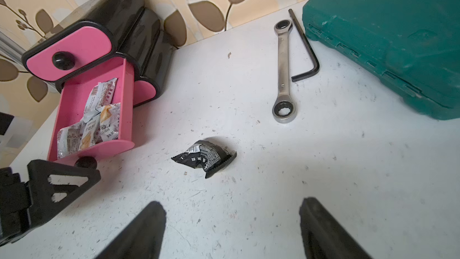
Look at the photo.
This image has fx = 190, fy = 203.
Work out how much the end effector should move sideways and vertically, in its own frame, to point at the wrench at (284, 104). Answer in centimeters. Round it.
right 8 cm, then down 3 cm
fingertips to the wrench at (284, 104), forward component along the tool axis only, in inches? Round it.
roughly 7 in
